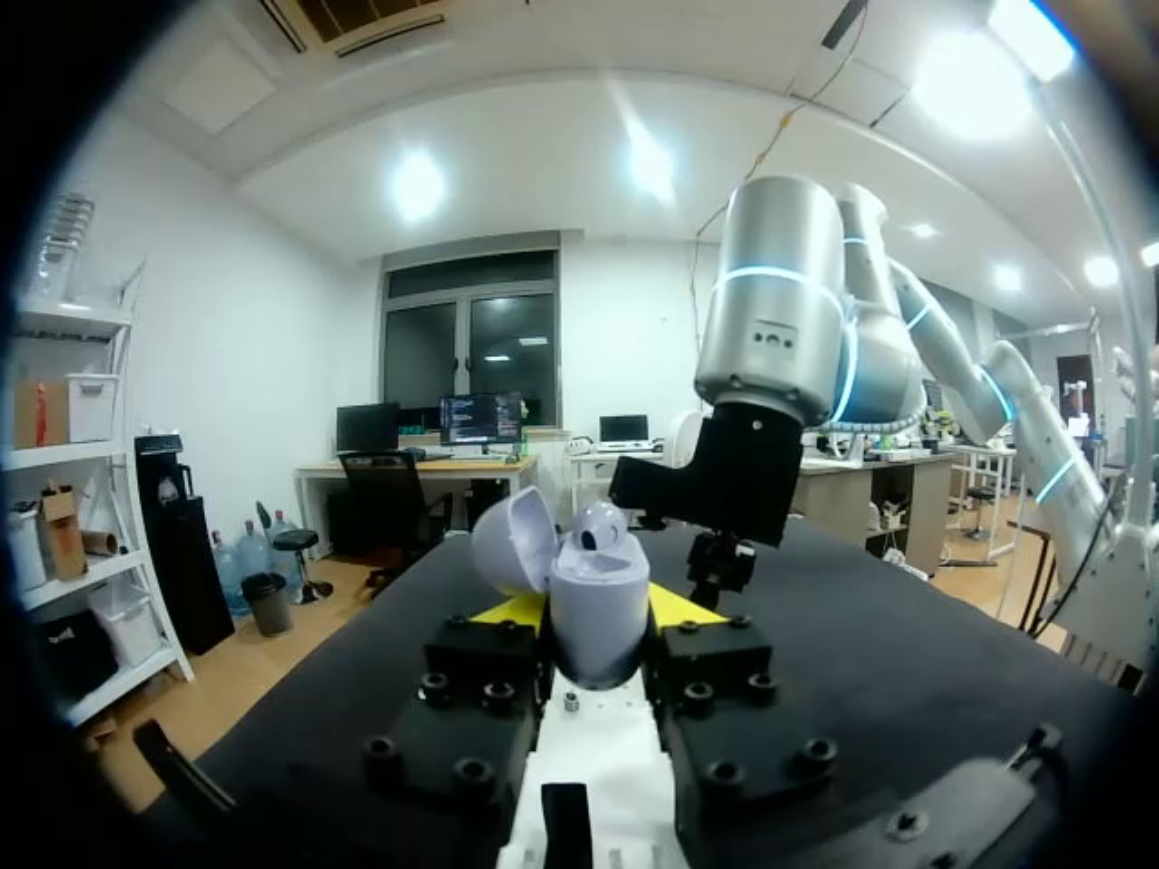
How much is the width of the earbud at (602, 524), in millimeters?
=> 15 millimetres
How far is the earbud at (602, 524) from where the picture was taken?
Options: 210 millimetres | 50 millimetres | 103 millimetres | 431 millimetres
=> 103 millimetres
